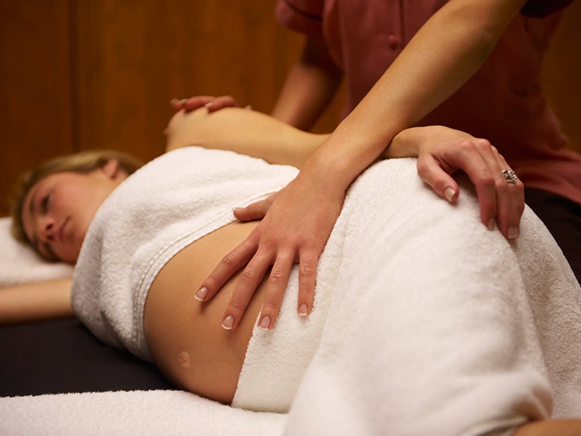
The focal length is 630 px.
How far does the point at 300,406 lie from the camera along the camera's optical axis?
578 mm

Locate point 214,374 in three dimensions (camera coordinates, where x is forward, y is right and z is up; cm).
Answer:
(78, -10, -19)

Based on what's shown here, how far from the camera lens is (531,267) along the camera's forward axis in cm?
66

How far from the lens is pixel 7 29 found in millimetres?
2707

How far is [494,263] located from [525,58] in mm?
642

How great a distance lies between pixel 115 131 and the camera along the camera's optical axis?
9.10 feet

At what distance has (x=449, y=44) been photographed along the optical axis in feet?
2.77

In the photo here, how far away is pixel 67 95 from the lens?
9.11ft

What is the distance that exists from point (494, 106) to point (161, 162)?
1.93ft

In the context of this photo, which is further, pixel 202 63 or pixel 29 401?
pixel 202 63

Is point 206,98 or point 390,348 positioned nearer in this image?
point 390,348

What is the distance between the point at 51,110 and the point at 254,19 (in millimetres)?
987

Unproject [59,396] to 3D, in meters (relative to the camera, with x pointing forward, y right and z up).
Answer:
(0.79, -0.29, -0.22)

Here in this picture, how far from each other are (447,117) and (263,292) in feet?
1.82

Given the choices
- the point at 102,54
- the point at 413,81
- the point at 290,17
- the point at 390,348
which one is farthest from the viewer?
the point at 102,54

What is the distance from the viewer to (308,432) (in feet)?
1.81

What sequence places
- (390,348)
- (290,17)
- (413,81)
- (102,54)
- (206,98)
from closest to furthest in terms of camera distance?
(390,348), (413,81), (206,98), (290,17), (102,54)

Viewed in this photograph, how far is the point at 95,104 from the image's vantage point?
2757 millimetres

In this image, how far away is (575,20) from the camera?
2.88 m

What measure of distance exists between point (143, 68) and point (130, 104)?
0.55 ft

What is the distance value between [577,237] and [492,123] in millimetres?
261

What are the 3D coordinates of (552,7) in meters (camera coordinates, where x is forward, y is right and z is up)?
(1.01, 0.42, 0.34)

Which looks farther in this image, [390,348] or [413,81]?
[413,81]
